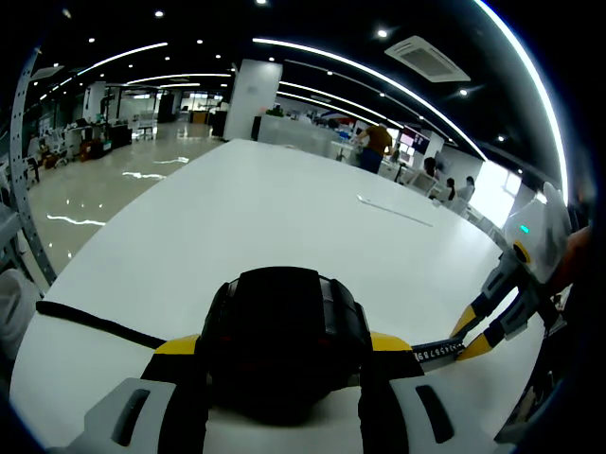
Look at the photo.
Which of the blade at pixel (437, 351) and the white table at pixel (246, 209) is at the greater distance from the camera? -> The white table is farther.
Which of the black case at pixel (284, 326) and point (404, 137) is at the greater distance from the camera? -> Point (404, 137) is farther.
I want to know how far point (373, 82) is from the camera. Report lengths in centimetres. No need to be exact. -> It's 373 cm away.
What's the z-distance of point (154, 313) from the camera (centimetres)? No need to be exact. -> It's roughly 13 cm from the lens.
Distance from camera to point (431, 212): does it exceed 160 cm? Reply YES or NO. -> NO
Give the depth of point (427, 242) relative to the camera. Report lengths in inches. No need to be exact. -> Depth: 16 in.
